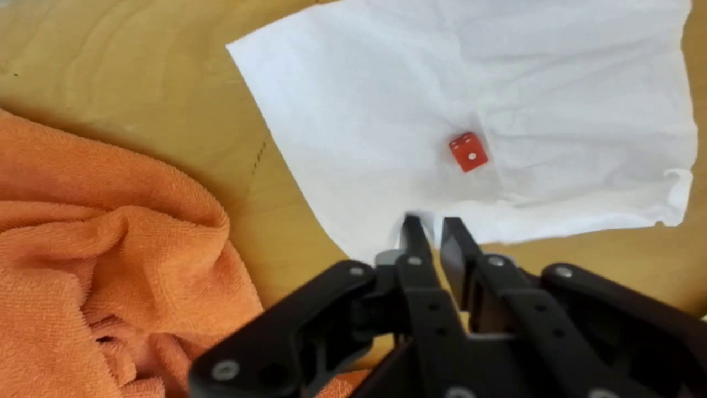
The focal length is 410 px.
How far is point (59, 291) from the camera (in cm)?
19.5
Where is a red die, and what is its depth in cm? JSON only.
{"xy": [467, 148], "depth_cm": 21.8}
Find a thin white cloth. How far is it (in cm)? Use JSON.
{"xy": [379, 76], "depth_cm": 21.3}
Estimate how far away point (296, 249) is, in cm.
26.0
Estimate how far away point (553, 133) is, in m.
0.22
